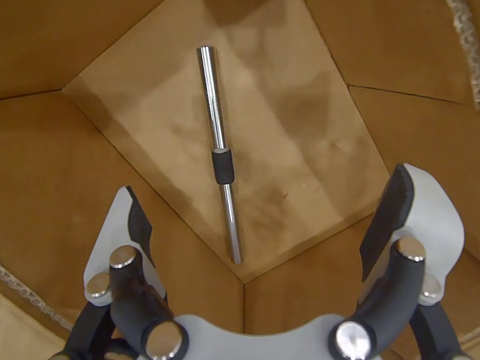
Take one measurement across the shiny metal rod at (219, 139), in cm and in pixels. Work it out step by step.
True span ≈ 23.0 cm
Opposite edges: (205, 45), (238, 264)
Apparent span = √((238 − 205)² + (264 − 45)²) = 221 px
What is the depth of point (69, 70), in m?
0.20
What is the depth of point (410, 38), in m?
0.12
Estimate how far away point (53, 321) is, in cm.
13.3
